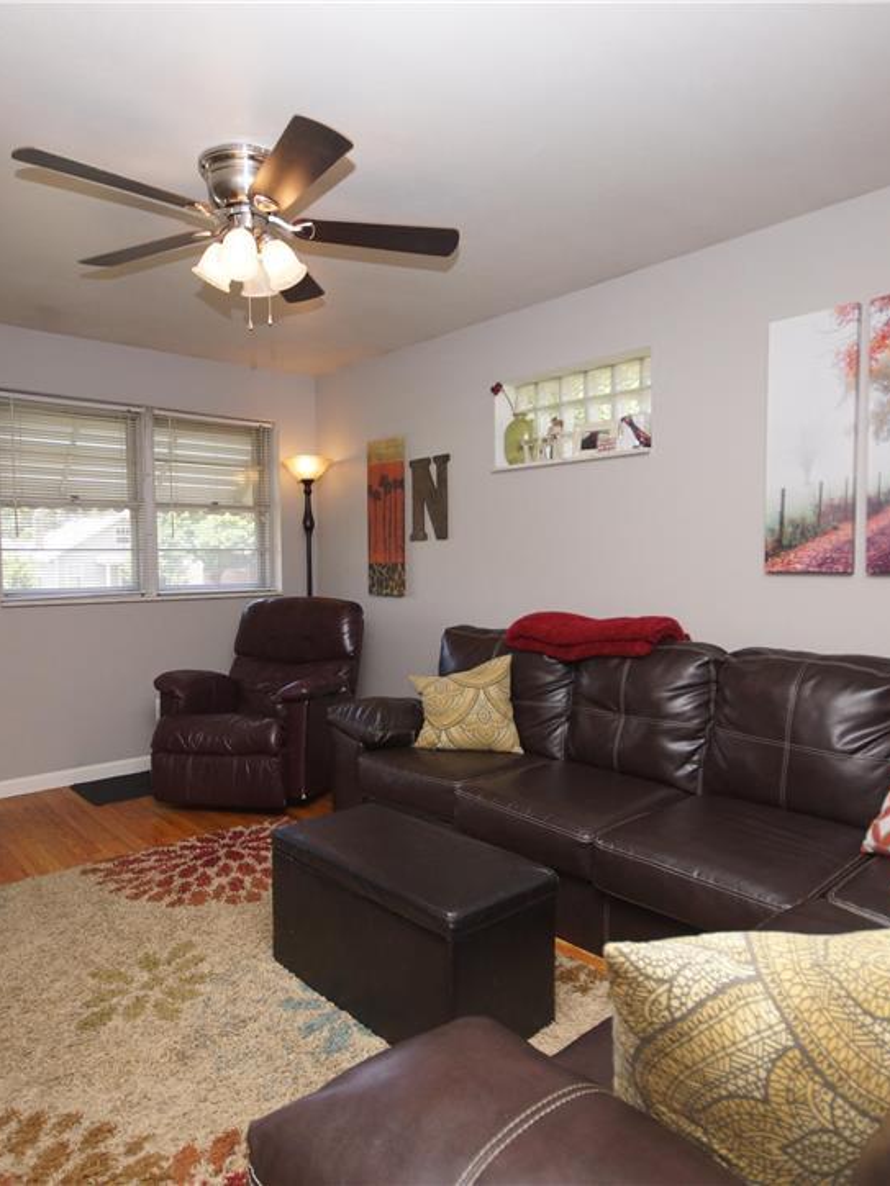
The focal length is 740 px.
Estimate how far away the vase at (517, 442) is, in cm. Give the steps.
Opposite edges: (519, 414), (519, 465)
Actual size ≈ 26.0 cm
Size in pixels = 465 - 414 = 51 px
Depth = focal length × actual size / size in pixels = 740 × 26.0 / 51 = 377.3 cm
